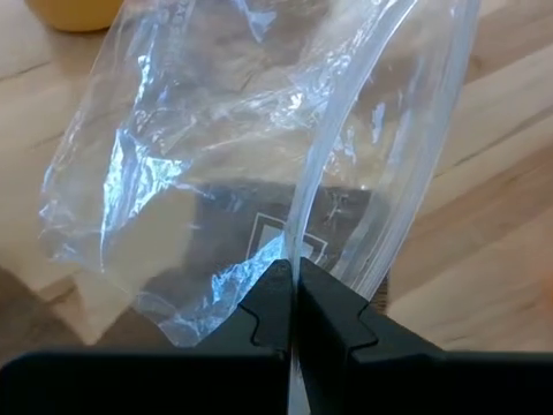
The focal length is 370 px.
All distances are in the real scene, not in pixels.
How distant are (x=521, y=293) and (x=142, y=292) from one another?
0.18 meters

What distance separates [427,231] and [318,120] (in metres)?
0.09

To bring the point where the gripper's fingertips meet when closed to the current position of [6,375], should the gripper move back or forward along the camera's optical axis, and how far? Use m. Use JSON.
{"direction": "back", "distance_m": 0.077}

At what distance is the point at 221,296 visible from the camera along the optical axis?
17.5cm

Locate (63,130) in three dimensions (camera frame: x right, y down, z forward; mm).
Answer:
(-128, -46, 216)

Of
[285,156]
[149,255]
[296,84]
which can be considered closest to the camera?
[149,255]

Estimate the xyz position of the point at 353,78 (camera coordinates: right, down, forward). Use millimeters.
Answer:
(48, -81, 238)

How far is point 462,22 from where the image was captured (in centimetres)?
26.7

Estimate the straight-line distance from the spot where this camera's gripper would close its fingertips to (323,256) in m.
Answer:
0.08

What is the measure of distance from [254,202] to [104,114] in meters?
0.11

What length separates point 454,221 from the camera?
0.650 ft

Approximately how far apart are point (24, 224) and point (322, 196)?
15.8 cm

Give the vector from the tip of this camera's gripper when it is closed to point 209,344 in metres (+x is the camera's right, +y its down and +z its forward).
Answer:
(-0.013, 0.002, -0.051)

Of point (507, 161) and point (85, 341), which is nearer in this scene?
point (85, 341)

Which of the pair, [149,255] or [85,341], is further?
[149,255]

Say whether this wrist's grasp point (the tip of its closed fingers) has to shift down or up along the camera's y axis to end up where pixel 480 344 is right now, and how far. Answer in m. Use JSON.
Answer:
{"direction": "down", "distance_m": 0.041}

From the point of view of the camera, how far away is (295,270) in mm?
95

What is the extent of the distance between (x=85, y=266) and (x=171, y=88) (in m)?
0.12

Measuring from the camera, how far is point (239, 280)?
0.18m

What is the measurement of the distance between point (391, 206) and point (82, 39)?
23.6 centimetres

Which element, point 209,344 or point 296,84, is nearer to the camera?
point 209,344

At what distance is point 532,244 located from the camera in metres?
0.19

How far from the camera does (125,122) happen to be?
0.718 feet

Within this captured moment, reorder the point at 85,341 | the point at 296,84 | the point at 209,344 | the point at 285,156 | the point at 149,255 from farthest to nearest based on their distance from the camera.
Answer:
the point at 296,84
the point at 285,156
the point at 149,255
the point at 85,341
the point at 209,344

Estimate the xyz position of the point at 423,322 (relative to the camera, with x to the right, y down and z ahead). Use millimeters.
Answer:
(67, 52, 174)

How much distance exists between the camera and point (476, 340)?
17.1cm

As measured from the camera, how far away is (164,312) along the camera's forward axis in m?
0.17
